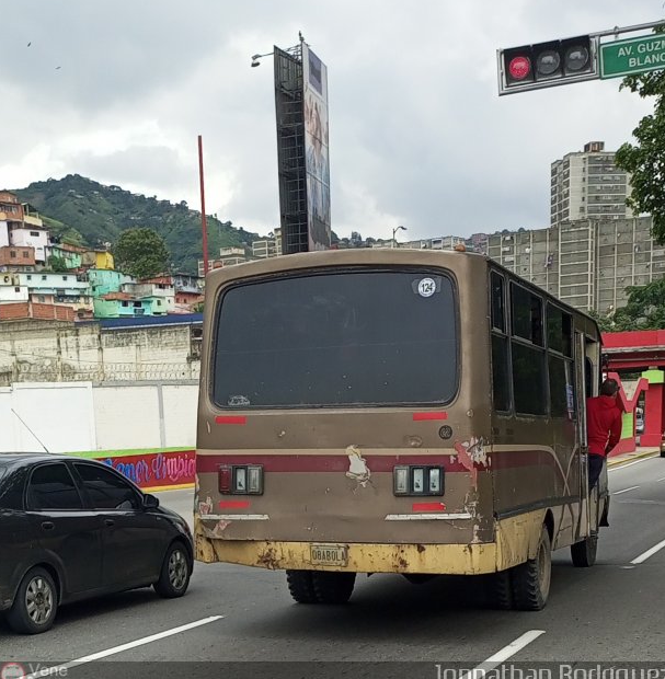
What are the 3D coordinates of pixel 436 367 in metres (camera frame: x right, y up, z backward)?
(0.79, -0.21, -7.63)

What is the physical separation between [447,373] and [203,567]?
20.6ft

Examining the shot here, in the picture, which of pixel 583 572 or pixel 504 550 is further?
pixel 583 572

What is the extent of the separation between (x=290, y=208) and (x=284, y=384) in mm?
43567

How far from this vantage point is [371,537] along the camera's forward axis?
24.6ft

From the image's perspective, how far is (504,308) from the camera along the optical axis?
8137mm

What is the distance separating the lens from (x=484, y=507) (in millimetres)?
7362

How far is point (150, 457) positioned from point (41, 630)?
66.7ft

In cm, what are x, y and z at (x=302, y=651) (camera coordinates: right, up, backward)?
(-22, -230, -744)

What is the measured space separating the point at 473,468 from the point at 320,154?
1831 inches

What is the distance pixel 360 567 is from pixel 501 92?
27.7 feet

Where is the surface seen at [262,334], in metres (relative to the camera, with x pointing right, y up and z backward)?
(-0.57, 0.04, -8.23)

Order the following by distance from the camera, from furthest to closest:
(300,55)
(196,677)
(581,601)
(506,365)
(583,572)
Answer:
(300,55)
(583,572)
(581,601)
(506,365)
(196,677)

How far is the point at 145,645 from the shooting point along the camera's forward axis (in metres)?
7.74

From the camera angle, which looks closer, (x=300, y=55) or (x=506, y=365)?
(x=506, y=365)

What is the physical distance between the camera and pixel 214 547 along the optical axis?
8036 millimetres

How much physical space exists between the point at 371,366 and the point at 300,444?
82cm

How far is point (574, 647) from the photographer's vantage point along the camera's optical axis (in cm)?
740

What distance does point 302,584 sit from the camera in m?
9.39

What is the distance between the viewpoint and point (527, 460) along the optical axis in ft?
28.1

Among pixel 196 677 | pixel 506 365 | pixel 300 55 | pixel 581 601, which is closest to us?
pixel 196 677

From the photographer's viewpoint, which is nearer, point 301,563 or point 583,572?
point 301,563

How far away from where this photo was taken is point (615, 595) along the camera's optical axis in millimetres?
9972
